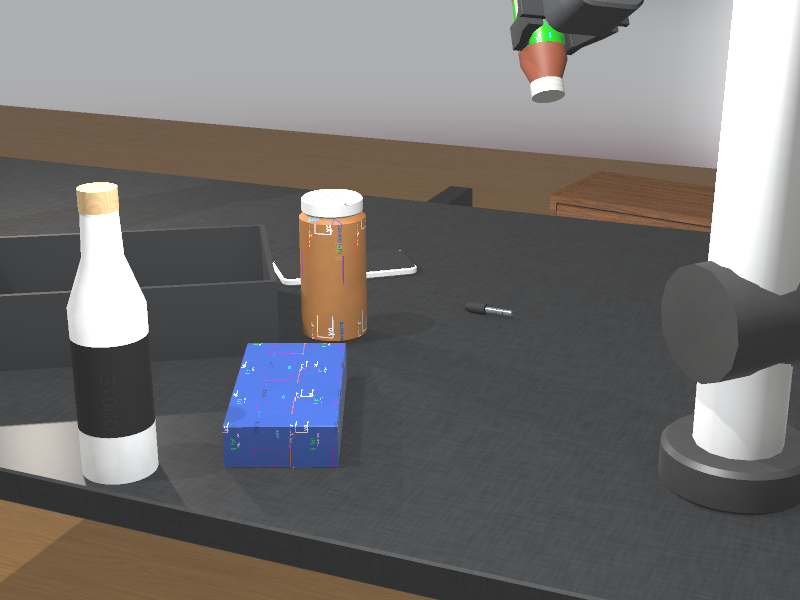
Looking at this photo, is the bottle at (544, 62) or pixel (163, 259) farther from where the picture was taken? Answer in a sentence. Between pixel (163, 259) and the bottle at (544, 62), the one that lies farther from the camera is pixel (163, 259).
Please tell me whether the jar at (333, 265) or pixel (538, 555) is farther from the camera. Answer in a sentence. Given the jar at (333, 265) and pixel (538, 555), the farther one from the lens is the jar at (333, 265).
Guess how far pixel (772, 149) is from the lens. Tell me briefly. The camera sees pixel (772, 149) at a depth of 0.87 m.
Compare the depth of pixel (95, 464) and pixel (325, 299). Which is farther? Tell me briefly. For pixel (95, 464) versus pixel (325, 299), the deeper object is pixel (325, 299).
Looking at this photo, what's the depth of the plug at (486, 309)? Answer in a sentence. From the viewpoint of this photo, the plug at (486, 309) is 1.35 m away.
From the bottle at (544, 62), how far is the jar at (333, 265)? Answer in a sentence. In the real scene, the bottle at (544, 62) and the jar at (333, 265) are separated by 0.28 m, point to point.
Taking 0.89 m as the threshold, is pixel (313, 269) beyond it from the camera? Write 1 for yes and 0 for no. 1
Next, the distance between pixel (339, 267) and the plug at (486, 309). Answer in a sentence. The segment joining pixel (339, 267) and the plug at (486, 309) has a length of 0.19 m.
